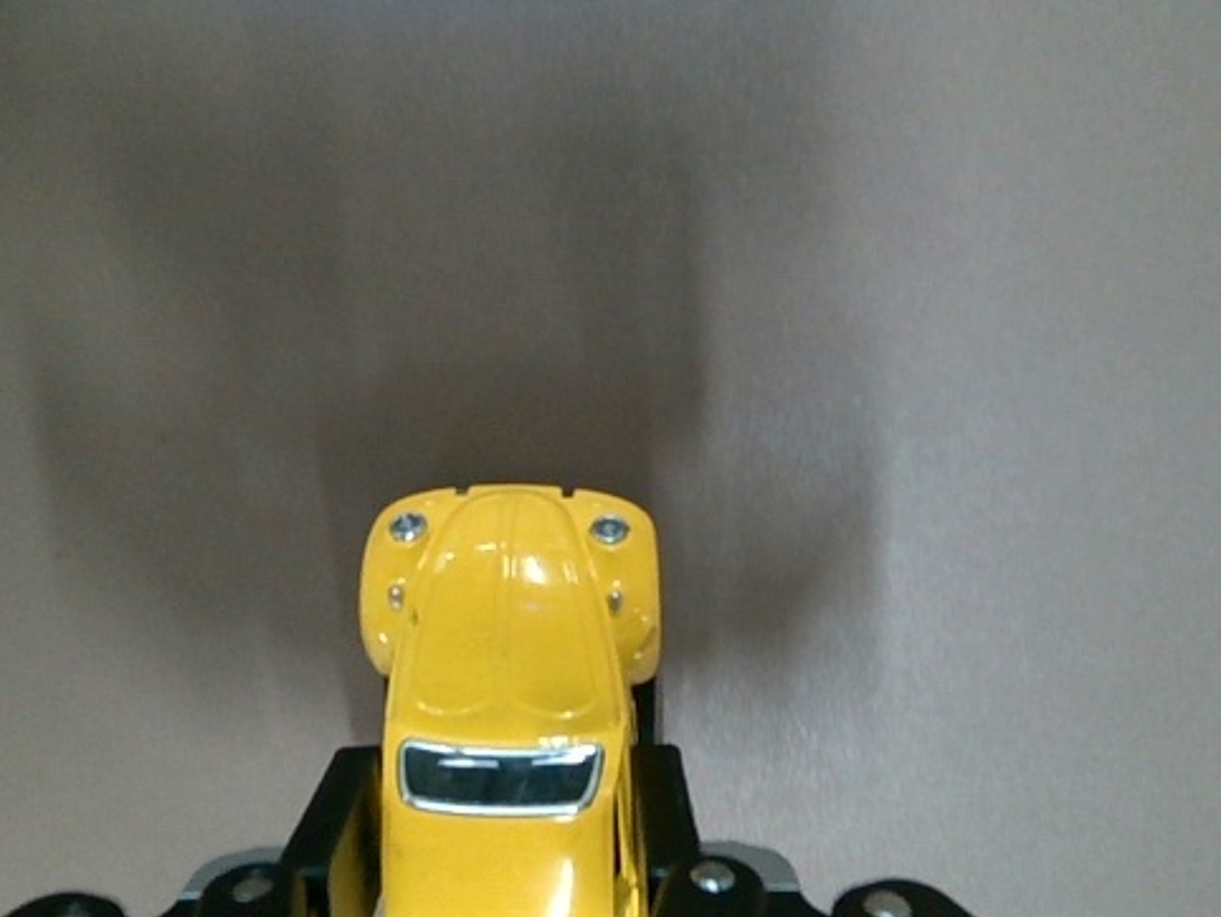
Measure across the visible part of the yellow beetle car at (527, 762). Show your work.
Physical span ≈ 3.3 cm
Edge pixels: (383, 762), (629, 762)
Apparent span = 629 - 383 = 246 px
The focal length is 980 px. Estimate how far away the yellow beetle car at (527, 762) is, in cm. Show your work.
Depth = focal length · physical span / apparent span = 980 · 3.3 / 246 = 13.1 cm
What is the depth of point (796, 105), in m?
0.15
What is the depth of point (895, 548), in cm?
16.3
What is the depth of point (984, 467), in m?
0.16
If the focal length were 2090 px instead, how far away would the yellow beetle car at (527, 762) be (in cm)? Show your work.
Depth = focal length · physical span / apparent span = 2090 · 3.3 / 246 = 28.0 cm
